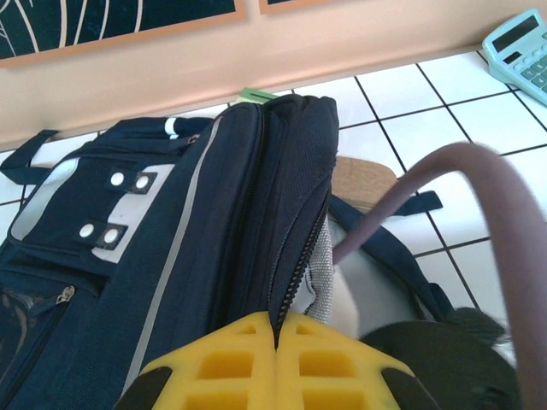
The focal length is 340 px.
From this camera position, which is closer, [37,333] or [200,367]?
[200,367]

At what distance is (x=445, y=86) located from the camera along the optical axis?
493 millimetres

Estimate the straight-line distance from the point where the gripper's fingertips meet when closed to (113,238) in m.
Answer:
0.289

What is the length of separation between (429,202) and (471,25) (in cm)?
33.6

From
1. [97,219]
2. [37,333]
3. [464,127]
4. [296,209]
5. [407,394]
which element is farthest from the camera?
[464,127]

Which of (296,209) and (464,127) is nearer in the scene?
(296,209)

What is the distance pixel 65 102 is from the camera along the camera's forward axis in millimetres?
490

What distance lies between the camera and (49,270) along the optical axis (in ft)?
1.090

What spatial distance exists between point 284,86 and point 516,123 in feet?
1.070

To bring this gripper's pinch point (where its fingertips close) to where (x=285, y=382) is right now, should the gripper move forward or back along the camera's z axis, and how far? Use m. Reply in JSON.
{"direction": "back", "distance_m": 0.033}

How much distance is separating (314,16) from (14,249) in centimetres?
46.2

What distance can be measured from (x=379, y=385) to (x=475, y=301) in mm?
340

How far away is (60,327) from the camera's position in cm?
30.5

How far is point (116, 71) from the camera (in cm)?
47.0

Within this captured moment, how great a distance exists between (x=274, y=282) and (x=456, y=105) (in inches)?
19.33

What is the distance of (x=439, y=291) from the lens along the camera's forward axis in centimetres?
32.1

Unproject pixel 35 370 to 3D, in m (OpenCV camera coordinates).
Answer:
(-0.202, 0.140, 0.286)

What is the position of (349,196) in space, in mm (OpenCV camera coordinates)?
(87, -12, 376)

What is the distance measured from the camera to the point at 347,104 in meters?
0.490

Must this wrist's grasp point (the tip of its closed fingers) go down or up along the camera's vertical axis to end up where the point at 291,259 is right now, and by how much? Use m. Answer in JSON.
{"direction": "up", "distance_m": 0.020}

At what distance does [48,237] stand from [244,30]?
0.353m

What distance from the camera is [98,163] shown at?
15.36 inches

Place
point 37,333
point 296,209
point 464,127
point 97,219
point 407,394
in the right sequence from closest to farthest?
1. point 407,394
2. point 296,209
3. point 37,333
4. point 97,219
5. point 464,127

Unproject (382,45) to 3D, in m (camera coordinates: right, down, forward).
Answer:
(0.173, -0.252, 0.525)

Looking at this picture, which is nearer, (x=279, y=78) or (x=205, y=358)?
(x=205, y=358)

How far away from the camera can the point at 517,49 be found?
481 mm

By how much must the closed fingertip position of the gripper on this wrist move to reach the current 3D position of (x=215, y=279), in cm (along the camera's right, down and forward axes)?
(-2.3, -0.6, 3.9)
